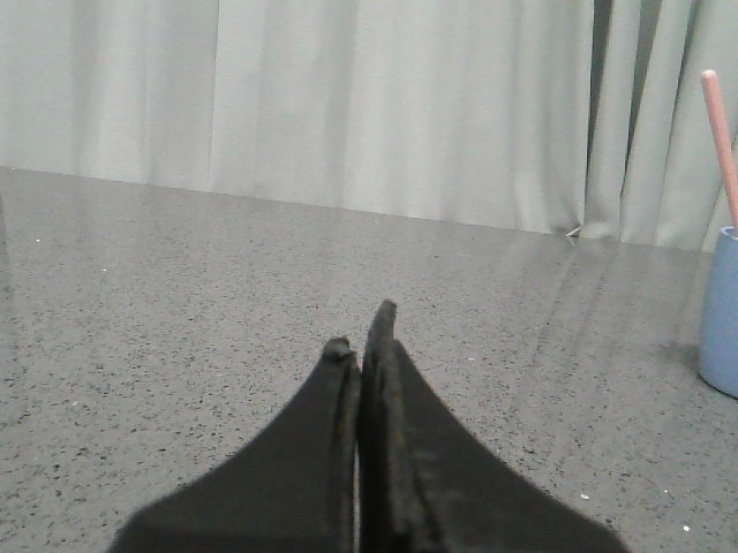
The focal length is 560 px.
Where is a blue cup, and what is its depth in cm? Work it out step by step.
Position in the image: (718, 348)
Edge pixels: (718, 237), (718, 388)
Size in pixels = 388 - 237 = 151 px
Actual size ~ 10.3 cm
Depth = focal length * actual size / size in pixels = 560 * 10.3 / 151 = 38.2 cm
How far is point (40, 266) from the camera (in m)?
0.468
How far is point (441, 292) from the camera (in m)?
0.520
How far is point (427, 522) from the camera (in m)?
0.061
